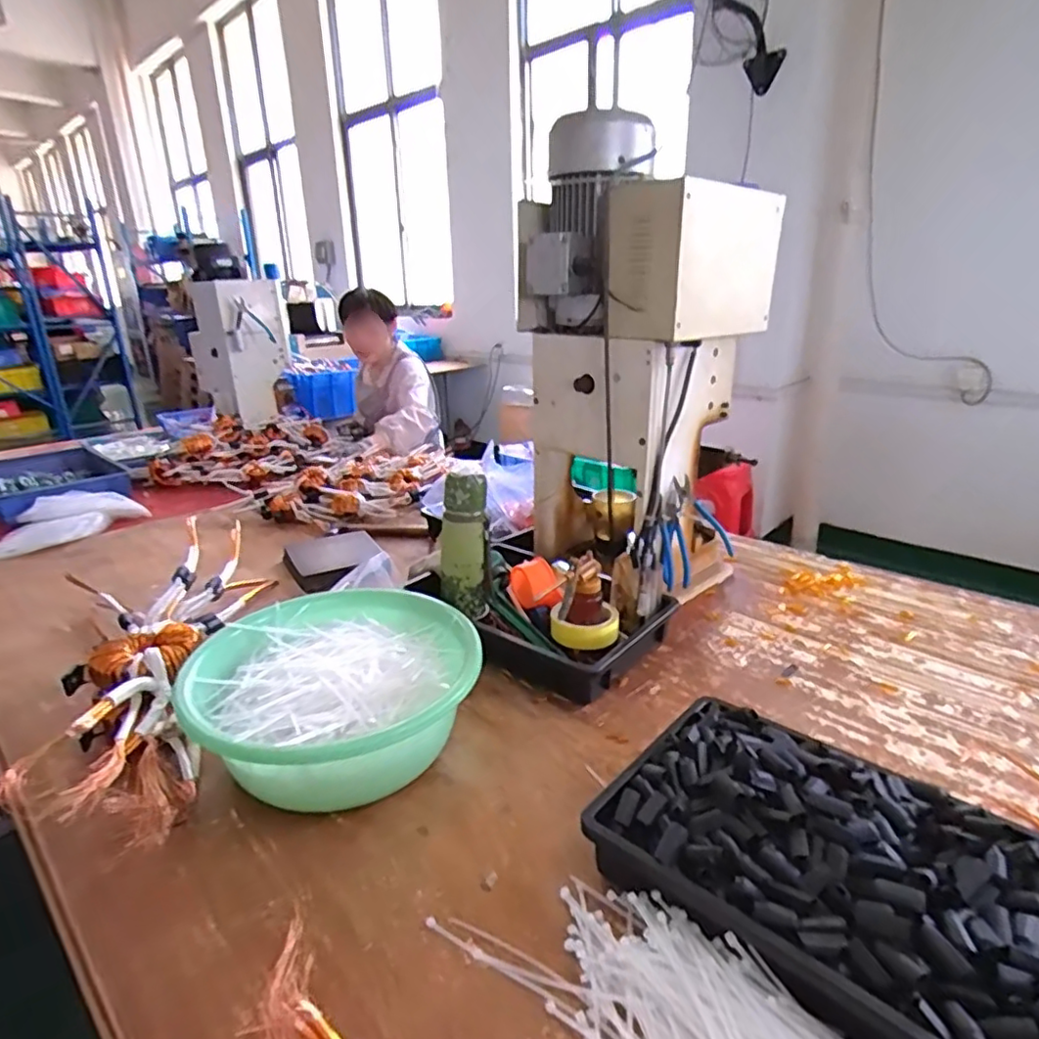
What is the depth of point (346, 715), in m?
0.660
